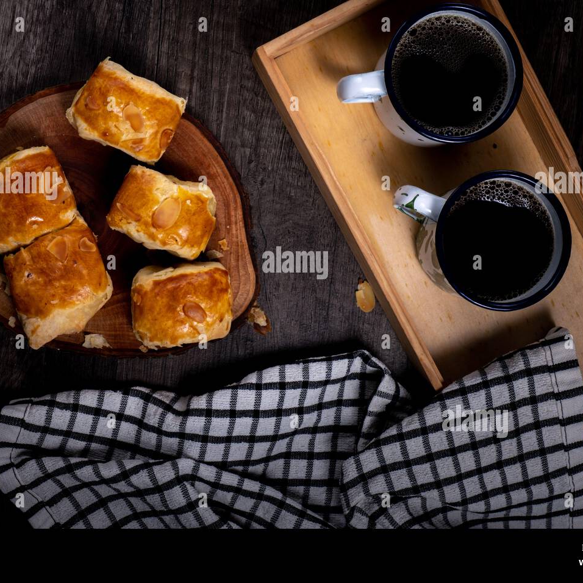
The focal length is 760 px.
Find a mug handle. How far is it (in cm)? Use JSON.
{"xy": [418, 203], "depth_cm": 46.9}
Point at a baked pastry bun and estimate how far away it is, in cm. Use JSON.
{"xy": [57, 283], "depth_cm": 49.2}
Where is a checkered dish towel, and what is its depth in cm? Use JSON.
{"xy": [308, 452], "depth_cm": 55.4}
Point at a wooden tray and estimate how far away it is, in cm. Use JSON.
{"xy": [96, 203], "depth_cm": 51.9}
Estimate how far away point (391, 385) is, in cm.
54.5
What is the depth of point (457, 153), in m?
0.513
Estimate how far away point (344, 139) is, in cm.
51.1
